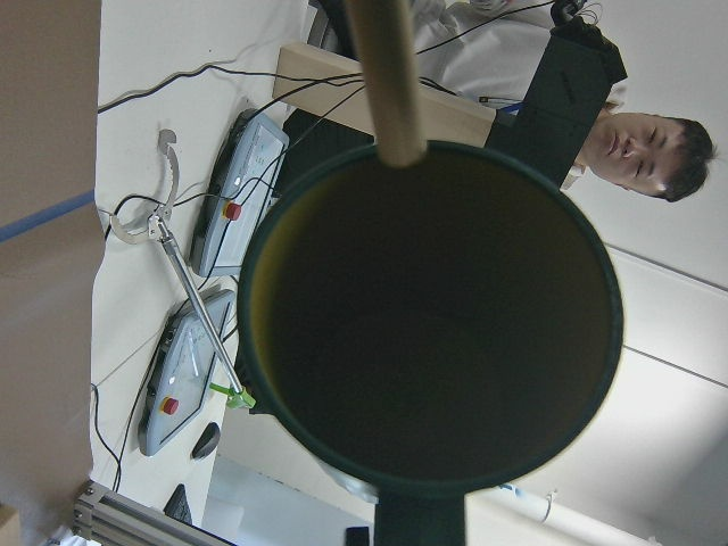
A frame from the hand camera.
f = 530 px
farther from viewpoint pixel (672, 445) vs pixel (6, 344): Pixel (672, 445).
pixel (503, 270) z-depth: 14 cm.
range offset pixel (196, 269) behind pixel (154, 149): 21 cm.
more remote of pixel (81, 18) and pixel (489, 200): Pixel (81, 18).
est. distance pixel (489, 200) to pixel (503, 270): 2 cm.
